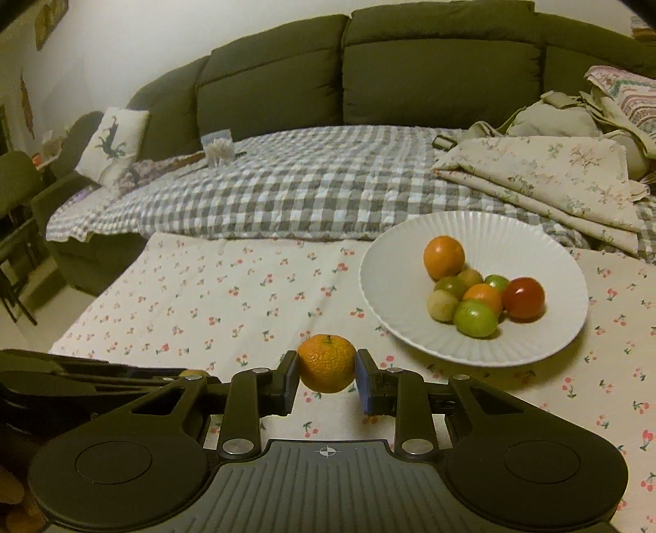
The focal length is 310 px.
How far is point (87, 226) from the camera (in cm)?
67.0
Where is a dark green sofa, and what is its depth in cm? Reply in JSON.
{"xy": [410, 66], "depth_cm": 64.7}
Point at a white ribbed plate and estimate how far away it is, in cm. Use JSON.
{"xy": [472, 230], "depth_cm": 31.2}
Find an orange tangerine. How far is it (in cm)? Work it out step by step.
Pixel: (327, 363)
Edge pixels: (324, 393), (326, 334)
Apparent span = sqrt((326 - 324)^2 + (393 - 334)^2) = 59 px
Actual span ≈ 2.7 cm
Distance from the camera = focal length * actual span / apparent span = 310 * 2.7 / 59 = 14.2 cm
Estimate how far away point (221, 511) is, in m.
0.038
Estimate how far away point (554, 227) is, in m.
0.276
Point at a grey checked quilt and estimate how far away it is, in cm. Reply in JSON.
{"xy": [308, 185], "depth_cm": 41.4}
